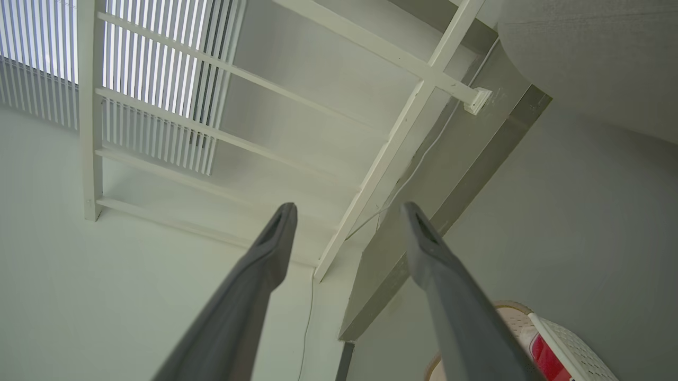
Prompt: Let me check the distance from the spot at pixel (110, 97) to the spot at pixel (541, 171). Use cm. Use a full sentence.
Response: distance from the spot at pixel (110, 97) to the spot at pixel (541, 171) is roughly 117.9 centimetres

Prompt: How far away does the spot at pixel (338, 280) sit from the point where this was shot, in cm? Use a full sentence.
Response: The spot at pixel (338, 280) appears at a camera distance of 111.2 centimetres.

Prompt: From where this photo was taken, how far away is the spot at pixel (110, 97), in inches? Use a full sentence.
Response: Relative to the camera, the spot at pixel (110, 97) sits at a depth of 29.9 inches.

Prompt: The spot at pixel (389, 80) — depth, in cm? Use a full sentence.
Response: The depth of the spot at pixel (389, 80) is 93.2 centimetres.

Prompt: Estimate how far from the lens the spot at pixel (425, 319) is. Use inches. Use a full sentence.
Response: Looking through the camera, the spot at pixel (425, 319) is about 29.0 inches away.

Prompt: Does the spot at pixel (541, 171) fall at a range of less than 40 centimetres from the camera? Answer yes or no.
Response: no

